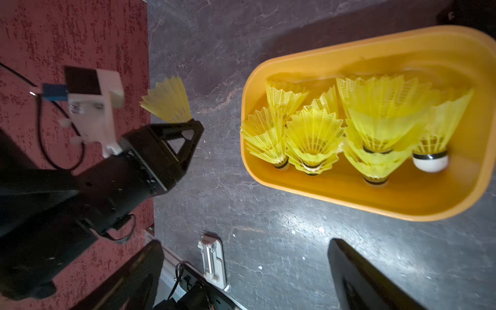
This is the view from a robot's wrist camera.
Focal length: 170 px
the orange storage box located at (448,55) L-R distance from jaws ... 0.182 m right
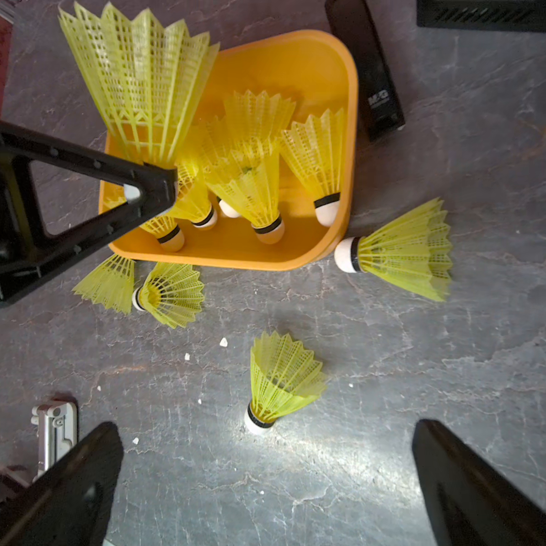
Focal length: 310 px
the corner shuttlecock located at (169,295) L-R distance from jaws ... 0.107 m left
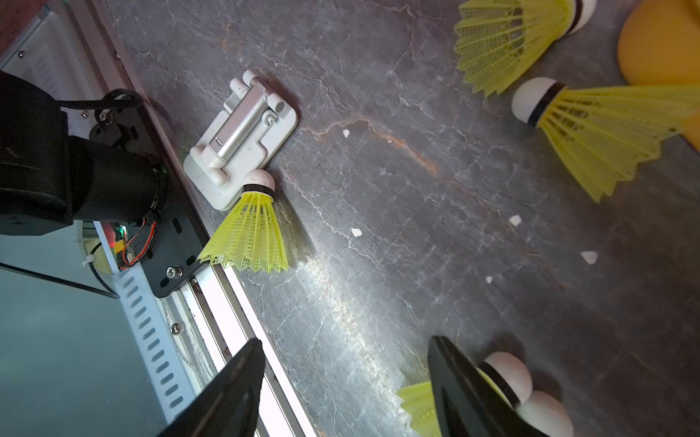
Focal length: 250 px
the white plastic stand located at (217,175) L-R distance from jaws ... 0.111 m left
